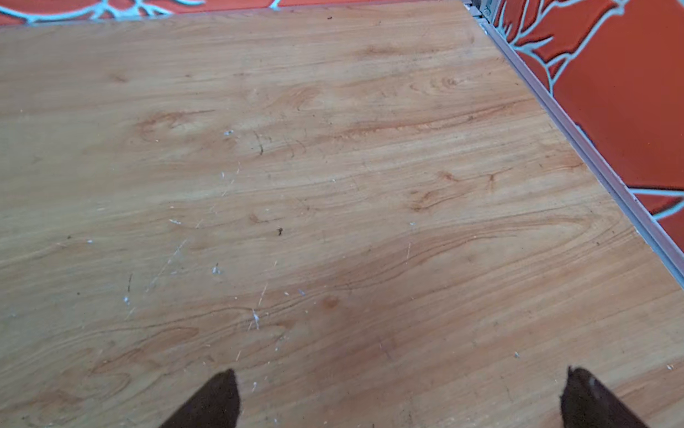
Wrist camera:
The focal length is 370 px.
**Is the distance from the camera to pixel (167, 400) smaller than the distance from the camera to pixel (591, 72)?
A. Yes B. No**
A.

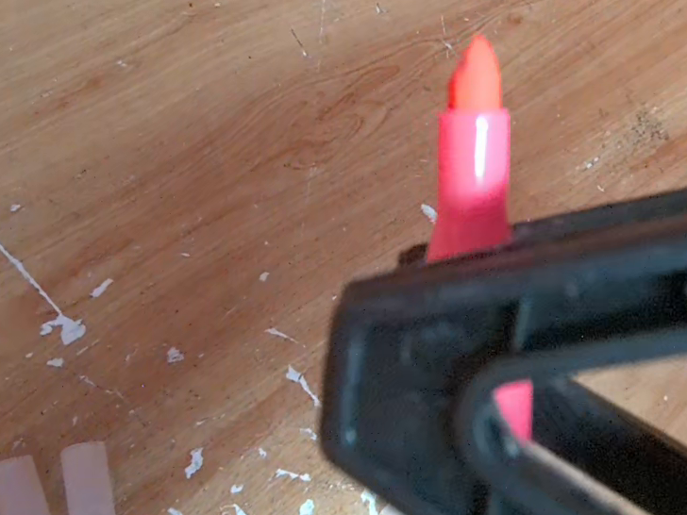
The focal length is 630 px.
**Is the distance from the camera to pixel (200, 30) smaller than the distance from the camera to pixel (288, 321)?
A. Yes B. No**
B.

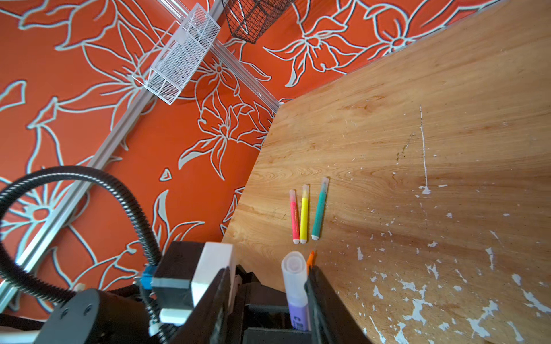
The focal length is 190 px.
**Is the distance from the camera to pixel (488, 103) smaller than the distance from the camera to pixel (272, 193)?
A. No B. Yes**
B.

